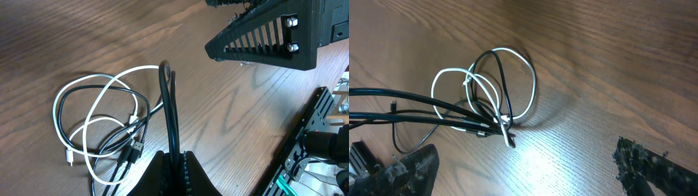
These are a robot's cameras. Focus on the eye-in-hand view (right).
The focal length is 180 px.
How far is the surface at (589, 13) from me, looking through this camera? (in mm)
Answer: 232 mm
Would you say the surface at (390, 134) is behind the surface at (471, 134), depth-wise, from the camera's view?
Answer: Yep
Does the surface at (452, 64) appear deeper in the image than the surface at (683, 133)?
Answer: Yep
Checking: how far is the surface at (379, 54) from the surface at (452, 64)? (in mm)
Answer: 294 mm
